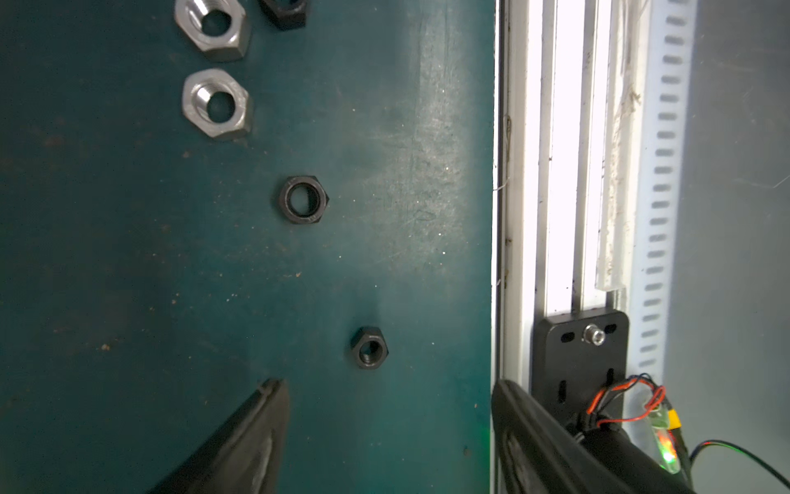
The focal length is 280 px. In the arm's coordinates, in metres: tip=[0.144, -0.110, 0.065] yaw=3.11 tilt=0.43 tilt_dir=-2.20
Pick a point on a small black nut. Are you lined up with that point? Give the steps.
Small black nut: pixel (369, 353)
Spot straight below the gripper: (365, 329)
Error right in the image ≈ 0.002 m
Error up in the image ≈ -0.014 m
Image right, in the arm's axes = (cos(yaw), sin(yaw)) = (cos(3.11), sin(3.11)) = (-1.000, 0.032)
Image up, in the arm's axes = (-sin(yaw), cos(yaw)) = (-0.032, -1.000)
Move = error right * image right + error up * image up = 0.002 * (-1.000, 0.032) + (-0.014) * (-0.032, -1.000) = (-0.002, 0.014) m
Goal = tip + move = (0.144, -0.110) + (-0.002, 0.014) = (0.142, -0.096) m
Length of the move = sqrt((-0.002)^2 + 0.014^2) = 0.014 m
Lined up (within 0.02 m)? 0.014 < 0.02, so yes
